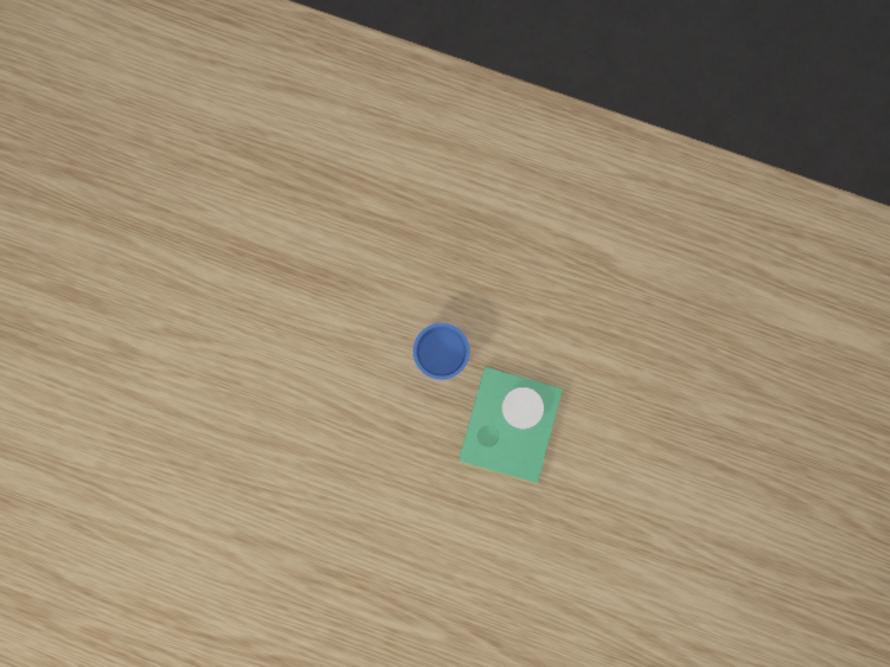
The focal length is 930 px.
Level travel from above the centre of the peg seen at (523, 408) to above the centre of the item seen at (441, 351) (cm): 8.6
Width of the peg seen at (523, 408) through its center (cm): 3.5
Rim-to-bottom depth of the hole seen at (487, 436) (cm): 0.7
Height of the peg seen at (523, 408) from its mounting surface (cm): 0.8
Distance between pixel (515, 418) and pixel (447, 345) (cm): 8.8
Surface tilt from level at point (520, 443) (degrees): 0
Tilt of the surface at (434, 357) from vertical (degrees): 90
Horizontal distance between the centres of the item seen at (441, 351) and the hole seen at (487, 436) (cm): 8.3
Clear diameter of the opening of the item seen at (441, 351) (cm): 4.3
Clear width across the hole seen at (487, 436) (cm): 1.9
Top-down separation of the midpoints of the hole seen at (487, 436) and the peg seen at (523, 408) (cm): 3.9
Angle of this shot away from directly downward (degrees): 5
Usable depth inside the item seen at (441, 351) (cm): 1.6
